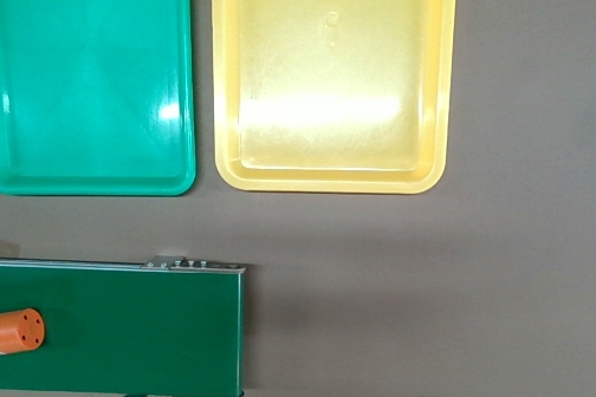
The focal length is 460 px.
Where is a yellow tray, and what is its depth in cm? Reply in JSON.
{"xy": [334, 45], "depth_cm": 52.7}
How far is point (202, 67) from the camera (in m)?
0.53
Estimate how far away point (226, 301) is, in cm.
51.4
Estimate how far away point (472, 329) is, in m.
0.58
